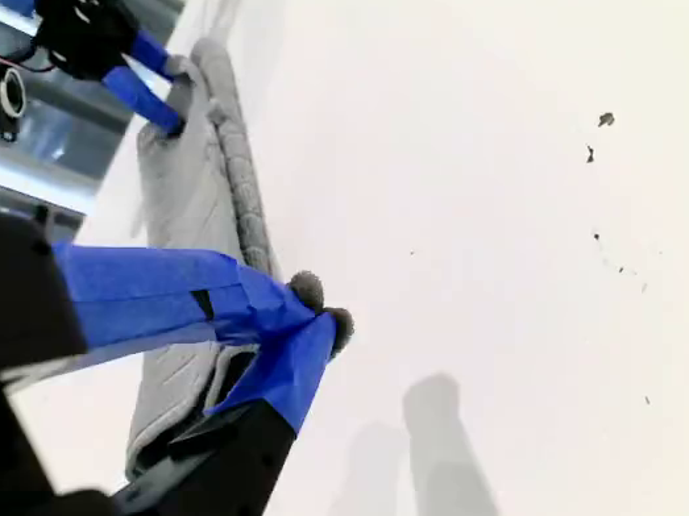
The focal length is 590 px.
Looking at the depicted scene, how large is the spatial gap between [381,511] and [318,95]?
0.18 m

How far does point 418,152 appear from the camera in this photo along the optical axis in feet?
0.63

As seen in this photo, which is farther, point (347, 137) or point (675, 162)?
point (347, 137)

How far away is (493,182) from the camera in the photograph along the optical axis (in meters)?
0.16

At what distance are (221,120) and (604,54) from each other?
24.4 cm

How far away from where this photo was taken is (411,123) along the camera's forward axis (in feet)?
0.66

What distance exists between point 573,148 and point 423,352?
0.213 ft

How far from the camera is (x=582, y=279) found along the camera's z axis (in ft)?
0.42

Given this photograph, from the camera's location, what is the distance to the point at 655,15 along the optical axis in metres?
0.13

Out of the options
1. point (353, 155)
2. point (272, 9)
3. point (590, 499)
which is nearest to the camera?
point (590, 499)

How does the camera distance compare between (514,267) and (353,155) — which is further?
(353,155)

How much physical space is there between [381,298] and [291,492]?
0.07m

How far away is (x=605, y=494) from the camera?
0.359ft

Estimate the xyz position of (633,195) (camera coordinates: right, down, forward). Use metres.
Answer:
(0.061, -0.013, 0.123)

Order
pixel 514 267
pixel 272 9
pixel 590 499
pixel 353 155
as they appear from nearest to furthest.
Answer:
pixel 590 499, pixel 514 267, pixel 353 155, pixel 272 9

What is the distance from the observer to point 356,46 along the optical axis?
0.25 metres

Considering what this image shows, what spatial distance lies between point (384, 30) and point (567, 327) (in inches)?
6.18

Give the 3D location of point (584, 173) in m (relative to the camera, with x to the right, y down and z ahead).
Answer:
(0.055, -0.020, 0.135)

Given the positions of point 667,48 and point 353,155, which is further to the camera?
point 353,155

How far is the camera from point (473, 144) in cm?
17.0

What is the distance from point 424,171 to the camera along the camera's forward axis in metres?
0.18

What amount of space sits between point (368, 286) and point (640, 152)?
0.301ft

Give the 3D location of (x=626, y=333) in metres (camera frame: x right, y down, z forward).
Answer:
(0.056, 0.015, 0.115)
